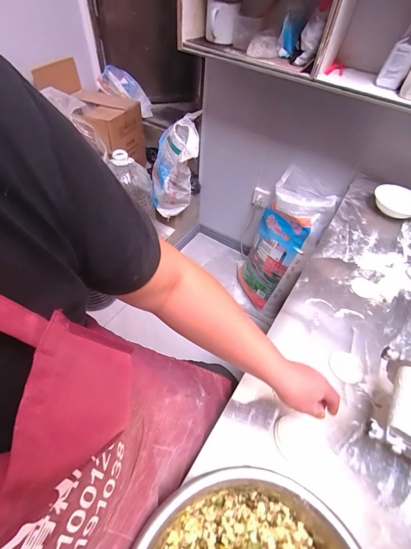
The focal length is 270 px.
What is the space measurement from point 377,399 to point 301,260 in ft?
2.688

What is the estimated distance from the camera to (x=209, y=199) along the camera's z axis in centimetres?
175.6

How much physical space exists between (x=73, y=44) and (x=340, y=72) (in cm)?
137.2

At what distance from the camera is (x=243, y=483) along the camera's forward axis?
391mm

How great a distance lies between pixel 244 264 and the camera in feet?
5.684

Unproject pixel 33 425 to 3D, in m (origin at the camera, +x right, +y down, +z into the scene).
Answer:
(-0.097, 0.085, 0.153)

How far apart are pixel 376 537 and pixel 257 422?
24.1 centimetres

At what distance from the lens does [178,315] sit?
14.79 inches

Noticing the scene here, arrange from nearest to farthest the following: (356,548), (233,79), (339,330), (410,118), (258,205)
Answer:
(356,548), (339,330), (410,118), (233,79), (258,205)

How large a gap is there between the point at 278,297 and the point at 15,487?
137.0 centimetres

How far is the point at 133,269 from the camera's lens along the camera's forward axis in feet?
0.866

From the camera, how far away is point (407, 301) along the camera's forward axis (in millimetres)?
736

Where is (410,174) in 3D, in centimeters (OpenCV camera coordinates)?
(77.2, -37.7, 101.5)

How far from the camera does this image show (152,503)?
0.379m

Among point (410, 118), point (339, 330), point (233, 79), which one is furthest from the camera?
point (233, 79)

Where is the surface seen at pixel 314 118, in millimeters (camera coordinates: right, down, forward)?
(399, -571, 987)

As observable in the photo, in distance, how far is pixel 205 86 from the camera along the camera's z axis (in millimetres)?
1220

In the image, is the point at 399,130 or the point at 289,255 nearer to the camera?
the point at 399,130

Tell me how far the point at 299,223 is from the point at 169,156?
0.679 m

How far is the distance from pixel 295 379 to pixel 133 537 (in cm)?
29.7

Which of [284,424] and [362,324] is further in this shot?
[362,324]

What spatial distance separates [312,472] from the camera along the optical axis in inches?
18.71
